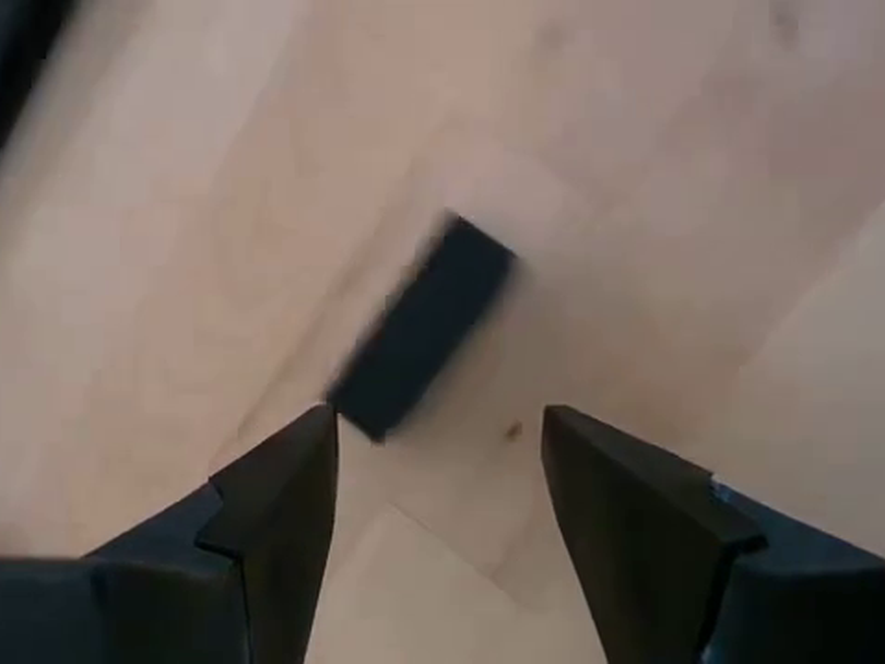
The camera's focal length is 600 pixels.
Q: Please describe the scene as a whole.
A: A black rectangular block rests at an angle on a pale wooden surface with visible grain and a small brown mark. Two dark gripper fingers extend into view from the bottom left and bottom right. Part of another dark object is visible in the top left corner, and the image is somewhat blurred.
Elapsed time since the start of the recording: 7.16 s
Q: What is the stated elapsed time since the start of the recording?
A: 7.16 s
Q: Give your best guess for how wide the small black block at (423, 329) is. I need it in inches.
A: 0.8
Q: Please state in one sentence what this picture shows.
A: The picture shows a dark rectangular block lying on a light wooden surface, with two dark gripper fingers in the foreground.
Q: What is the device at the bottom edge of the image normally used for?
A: It is normally used for grasping and holding objects.
